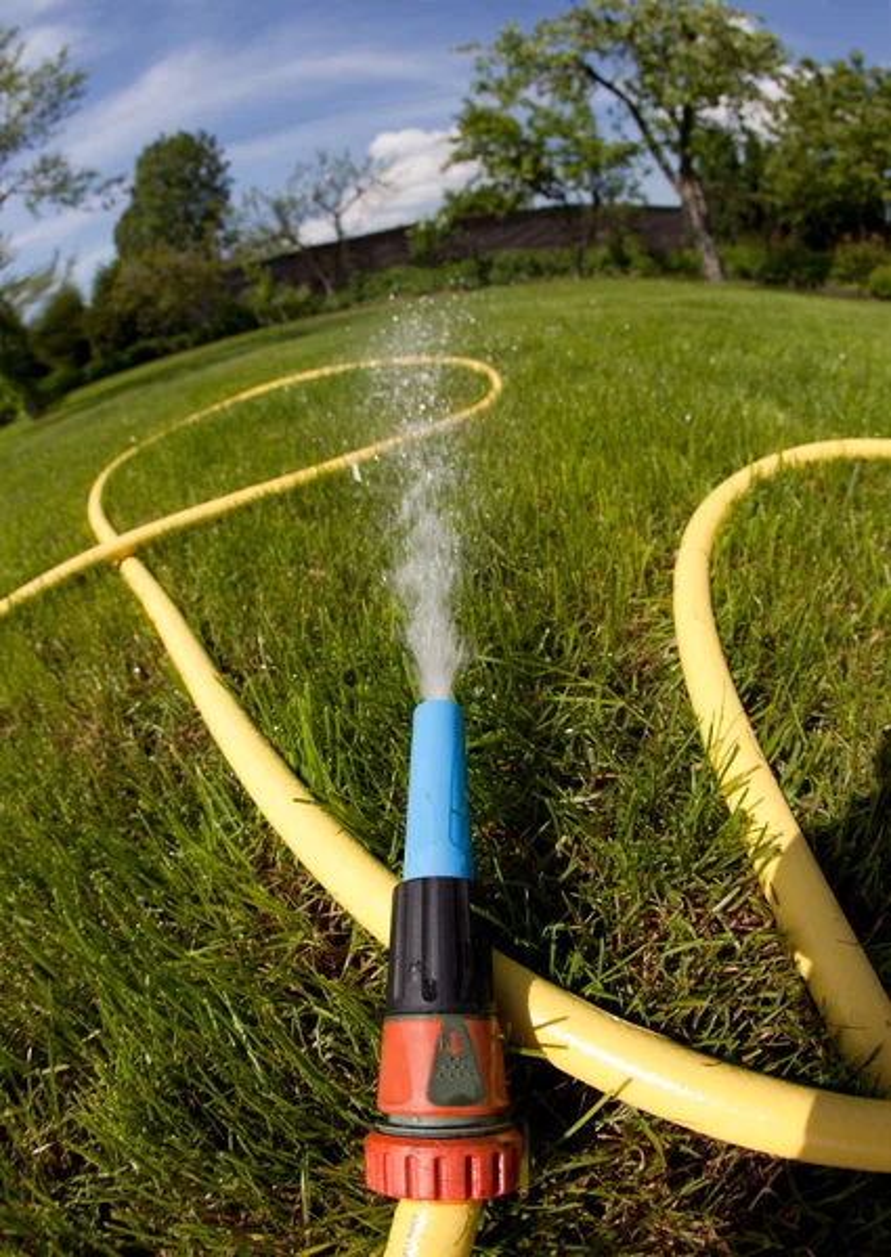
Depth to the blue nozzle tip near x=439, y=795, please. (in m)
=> Around 0.313 m.
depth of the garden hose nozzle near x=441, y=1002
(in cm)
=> About 30.4 cm from the camera.
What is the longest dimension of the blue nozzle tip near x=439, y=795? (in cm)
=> Around 5.3 cm long.
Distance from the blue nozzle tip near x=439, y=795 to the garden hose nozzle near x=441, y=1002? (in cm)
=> Around 5.9 cm, point to point.
